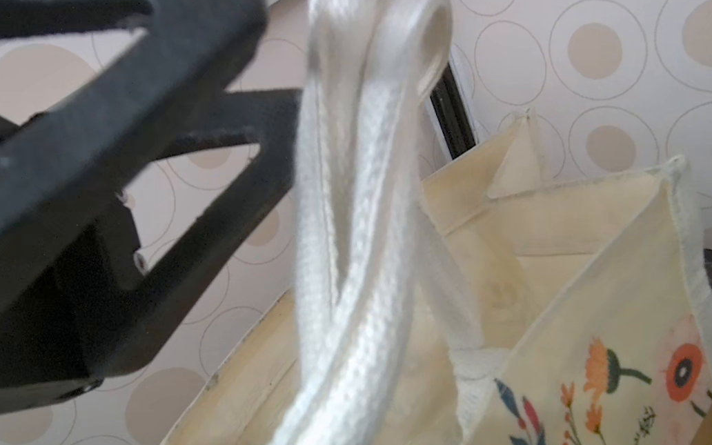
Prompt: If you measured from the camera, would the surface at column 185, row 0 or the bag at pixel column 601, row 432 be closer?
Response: the surface at column 185, row 0

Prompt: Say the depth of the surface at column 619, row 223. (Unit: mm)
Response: about 191 mm

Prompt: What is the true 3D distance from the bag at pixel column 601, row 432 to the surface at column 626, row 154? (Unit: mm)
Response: about 483 mm

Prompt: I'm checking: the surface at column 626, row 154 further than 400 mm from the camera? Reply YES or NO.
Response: YES

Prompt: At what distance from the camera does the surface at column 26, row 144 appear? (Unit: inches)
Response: about 2.3 in

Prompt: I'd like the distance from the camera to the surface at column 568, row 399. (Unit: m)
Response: about 0.151 m

